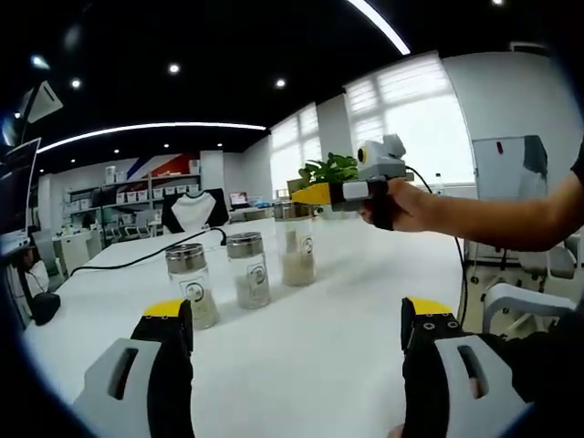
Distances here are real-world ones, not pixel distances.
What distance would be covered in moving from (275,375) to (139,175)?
5531 mm

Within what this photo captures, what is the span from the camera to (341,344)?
0.443 feet

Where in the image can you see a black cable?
(144, 256)

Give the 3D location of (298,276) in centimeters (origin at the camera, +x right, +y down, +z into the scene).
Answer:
(0.1, 8.4, 26.2)

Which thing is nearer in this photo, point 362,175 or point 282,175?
point 362,175

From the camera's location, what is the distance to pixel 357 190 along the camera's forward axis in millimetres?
230

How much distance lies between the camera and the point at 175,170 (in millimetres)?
4250

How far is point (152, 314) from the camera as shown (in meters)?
0.073

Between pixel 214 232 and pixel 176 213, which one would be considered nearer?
pixel 214 232

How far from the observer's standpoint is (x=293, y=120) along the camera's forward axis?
141.88 inches

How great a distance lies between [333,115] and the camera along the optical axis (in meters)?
2.768

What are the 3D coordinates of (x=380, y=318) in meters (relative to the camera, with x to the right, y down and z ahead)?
(0.083, 0.101, 0.162)

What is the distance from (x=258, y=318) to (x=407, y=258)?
27.5cm

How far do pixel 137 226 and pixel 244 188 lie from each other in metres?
3.217

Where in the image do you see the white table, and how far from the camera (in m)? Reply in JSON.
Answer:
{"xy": [347, 310], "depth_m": 0.188}

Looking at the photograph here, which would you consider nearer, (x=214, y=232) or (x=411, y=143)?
(x=214, y=232)

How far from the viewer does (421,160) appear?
6.167ft

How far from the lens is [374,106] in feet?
7.205

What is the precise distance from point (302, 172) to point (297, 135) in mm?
2847

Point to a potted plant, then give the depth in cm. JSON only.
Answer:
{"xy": [329, 172], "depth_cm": 97.3}
